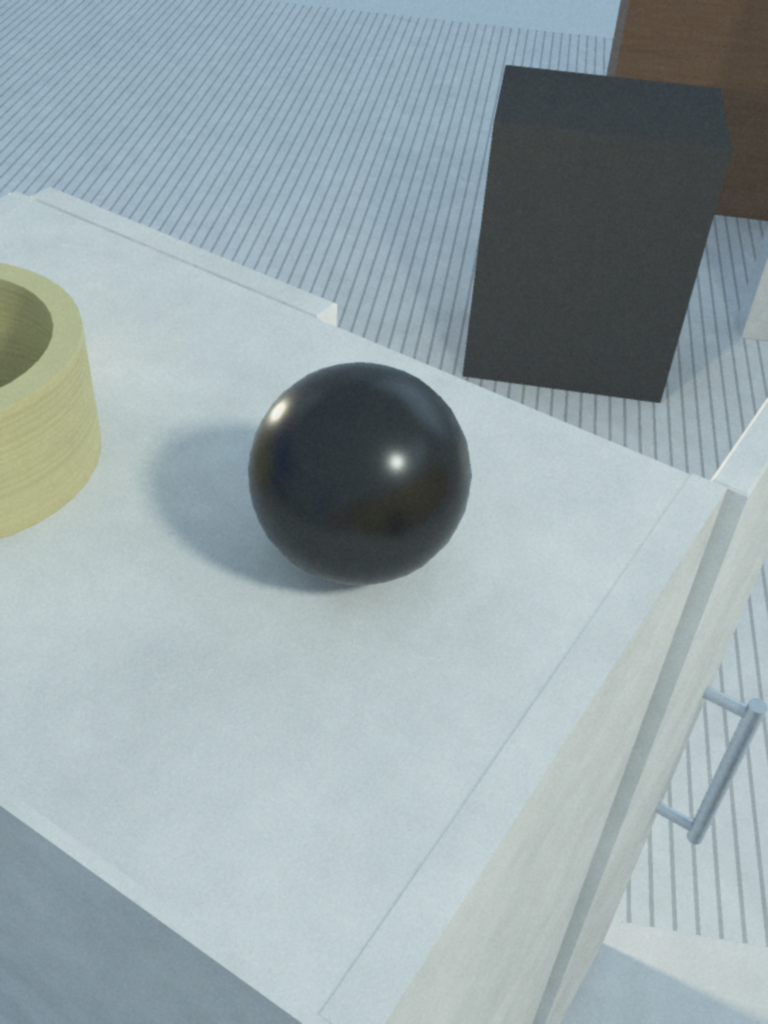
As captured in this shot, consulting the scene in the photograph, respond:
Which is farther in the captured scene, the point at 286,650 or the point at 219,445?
the point at 219,445

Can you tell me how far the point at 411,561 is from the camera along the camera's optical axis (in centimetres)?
30.6

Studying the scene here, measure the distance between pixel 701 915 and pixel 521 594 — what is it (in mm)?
1499

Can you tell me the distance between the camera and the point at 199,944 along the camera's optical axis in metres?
0.249

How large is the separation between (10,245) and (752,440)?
322mm

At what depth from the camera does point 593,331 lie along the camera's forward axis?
247.4 cm

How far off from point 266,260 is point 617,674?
9.103ft

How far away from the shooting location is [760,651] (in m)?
2.030

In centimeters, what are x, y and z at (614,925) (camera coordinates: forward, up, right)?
(93.6, -36.1, 20.1)

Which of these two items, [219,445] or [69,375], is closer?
[69,375]

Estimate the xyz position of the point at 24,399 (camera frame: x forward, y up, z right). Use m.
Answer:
(0.317, 0.033, -0.106)

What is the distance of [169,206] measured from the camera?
3.168 m

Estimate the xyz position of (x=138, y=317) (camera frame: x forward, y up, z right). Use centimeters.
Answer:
(43.5, 7.9, -10.0)

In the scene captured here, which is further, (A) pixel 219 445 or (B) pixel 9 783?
(A) pixel 219 445

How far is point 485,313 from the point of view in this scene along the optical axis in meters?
2.488

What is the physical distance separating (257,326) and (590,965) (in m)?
0.689

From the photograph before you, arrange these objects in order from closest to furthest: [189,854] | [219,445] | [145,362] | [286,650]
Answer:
1. [189,854]
2. [286,650]
3. [219,445]
4. [145,362]

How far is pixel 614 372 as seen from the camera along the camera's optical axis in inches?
100.03

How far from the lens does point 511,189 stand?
7.456 ft

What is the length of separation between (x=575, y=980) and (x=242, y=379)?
22.93 inches

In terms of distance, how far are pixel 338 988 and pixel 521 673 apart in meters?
0.105

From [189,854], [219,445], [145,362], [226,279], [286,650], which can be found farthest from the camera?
[226,279]

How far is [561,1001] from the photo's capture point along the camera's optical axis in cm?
74.5
